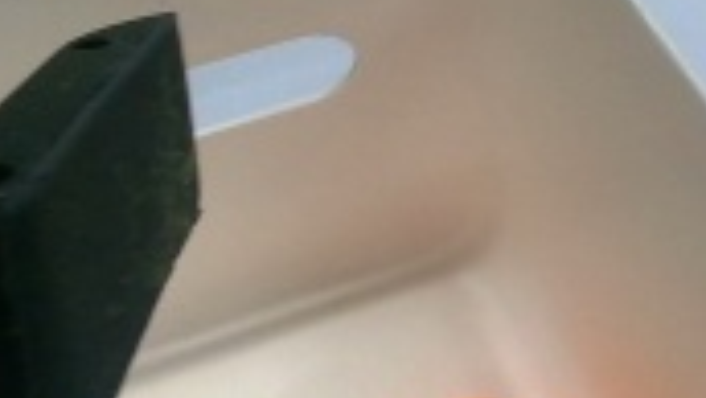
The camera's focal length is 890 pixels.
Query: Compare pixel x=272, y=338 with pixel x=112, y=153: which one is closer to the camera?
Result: Pixel x=112, y=153 is closer.
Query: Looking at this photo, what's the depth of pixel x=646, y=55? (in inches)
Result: I'd estimate 6.6 in.
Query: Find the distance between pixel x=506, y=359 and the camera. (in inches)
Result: Around 11.3 in.
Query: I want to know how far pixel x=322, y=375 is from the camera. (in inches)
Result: Depth: 11.4 in.
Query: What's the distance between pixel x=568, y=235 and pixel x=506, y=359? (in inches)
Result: Around 2.4 in.
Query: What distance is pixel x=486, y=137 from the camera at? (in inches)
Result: 10.0 in, roughly.
